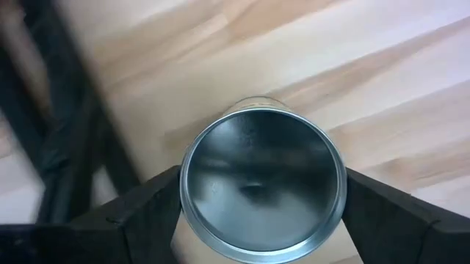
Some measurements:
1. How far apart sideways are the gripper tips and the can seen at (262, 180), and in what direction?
0.001 m right.
